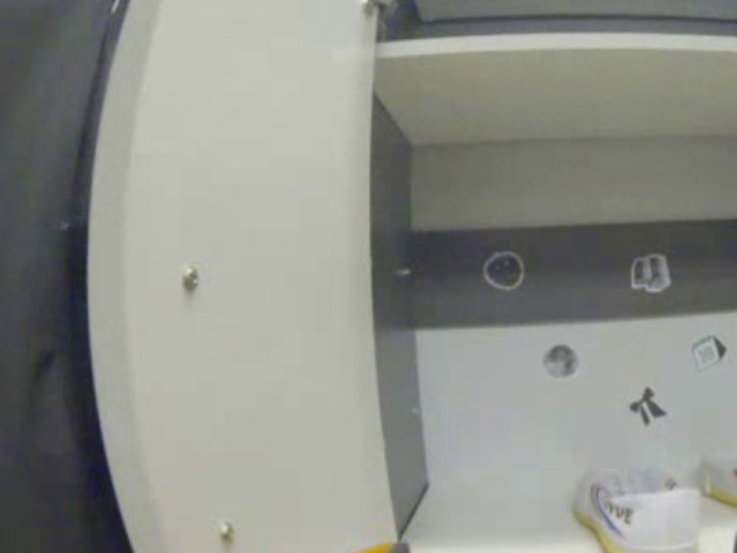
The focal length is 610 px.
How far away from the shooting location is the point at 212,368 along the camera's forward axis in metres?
0.21

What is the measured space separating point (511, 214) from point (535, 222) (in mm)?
30

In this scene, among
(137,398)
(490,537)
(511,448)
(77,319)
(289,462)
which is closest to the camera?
(137,398)

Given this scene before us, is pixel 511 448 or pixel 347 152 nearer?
pixel 347 152

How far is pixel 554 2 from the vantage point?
24.33 inches

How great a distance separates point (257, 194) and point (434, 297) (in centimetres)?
45.5

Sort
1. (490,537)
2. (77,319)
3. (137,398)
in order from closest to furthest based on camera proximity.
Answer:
(137,398), (490,537), (77,319)

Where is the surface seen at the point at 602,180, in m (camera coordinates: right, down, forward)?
(0.268, -0.127, 0.646)

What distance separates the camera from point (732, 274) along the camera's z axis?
0.61 metres

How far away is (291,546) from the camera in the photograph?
0.25 metres

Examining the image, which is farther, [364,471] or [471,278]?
[471,278]

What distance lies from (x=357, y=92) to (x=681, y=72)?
0.945ft

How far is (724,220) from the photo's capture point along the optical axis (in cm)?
61.1

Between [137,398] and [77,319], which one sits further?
[77,319]

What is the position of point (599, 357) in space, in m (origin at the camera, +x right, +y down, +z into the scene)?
(0.260, 0.108, 0.645)

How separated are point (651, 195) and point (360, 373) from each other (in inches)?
17.51

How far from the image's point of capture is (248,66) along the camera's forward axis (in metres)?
0.24

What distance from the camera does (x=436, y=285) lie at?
0.69m

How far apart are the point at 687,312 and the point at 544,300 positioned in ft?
0.56

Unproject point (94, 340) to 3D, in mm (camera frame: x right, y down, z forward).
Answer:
(-83, 21, 164)

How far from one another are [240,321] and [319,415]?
0.333 feet

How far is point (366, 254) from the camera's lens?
0.44 meters

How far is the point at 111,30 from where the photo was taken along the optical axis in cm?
112.6
